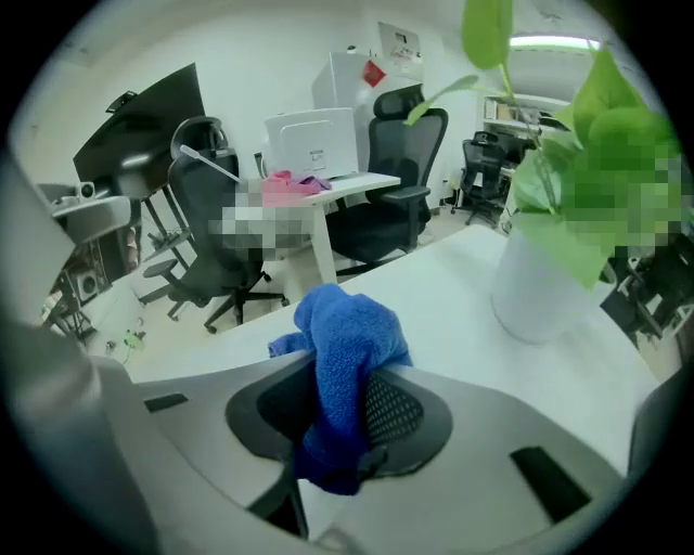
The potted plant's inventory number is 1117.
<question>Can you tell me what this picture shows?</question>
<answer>A fisheye view of an office-like room where a gripper is holding a blue cloth over a white table, with a potted plant, desk chairs and a large dark screen around.</answer>
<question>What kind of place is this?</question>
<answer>An office or lab room</answer>
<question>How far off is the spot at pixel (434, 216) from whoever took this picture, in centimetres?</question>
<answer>207.4 centimeters</answer>
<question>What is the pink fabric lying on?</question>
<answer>A white table</answer>
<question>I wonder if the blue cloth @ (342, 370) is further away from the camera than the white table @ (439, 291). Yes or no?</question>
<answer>no</answer>
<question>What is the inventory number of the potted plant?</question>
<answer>1117</answer>
